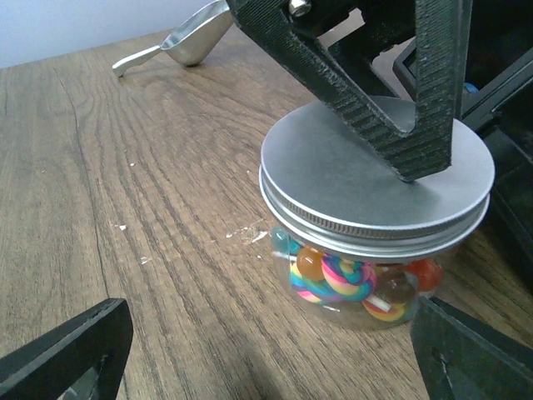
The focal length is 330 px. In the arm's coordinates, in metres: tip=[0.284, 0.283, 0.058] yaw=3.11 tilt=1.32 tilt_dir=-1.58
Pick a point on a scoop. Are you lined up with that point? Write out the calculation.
Scoop: pixel (189, 43)
Spot straight below the gripper: (277, 381)
Error right in the picture ≈ -0.094 m
Error up in the picture ≈ 0.345 m
Picture right, in the arm's axes = (cos(yaw), sin(yaw)) = (cos(3.11), sin(3.11)) = (-1.000, 0.032)
Picture up, in the arm's axes = (-sin(yaw), cos(yaw)) = (-0.032, -1.000)
Move = error right × picture right + error up × picture up = -0.094 × (-1.000, 0.032) + 0.345 × (-0.032, -1.000) = (0.083, -0.348) m
Goal = tip + move = (0.284, 0.283) + (0.083, -0.348) = (0.367, -0.065) m
Distance to move = √(0.083² + (-0.348)²) = 0.358 m
Lined up (within 0.02 m)? 0.358 ≥ 0.02, so no
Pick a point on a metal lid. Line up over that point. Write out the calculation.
Metal lid: pixel (341, 202)
Spot straight below the gripper: (277, 381)
Error right in the picture ≈ 0.024 m
Error up in the picture ≈ 0.031 m
Picture right, in the arm's axes = (cos(yaw), sin(yaw)) = (cos(3.11), sin(3.11)) = (-1.000, 0.032)
Picture up, in the arm's axes = (-sin(yaw), cos(yaw)) = (-0.032, -1.000)
Move = error right × picture right + error up × picture up = 0.024 × (-1.000, 0.032) + 0.031 × (-0.032, -1.000) = (-0.025, -0.030) m
Goal = tip + move = (0.284, 0.283) + (-0.025, -0.030) = (0.259, 0.253) m
Distance to move = √((-0.025)² + (-0.030)²) = 0.039 m
Lined up already (within 0.02 m)? 0.039 ≥ 0.02, so no
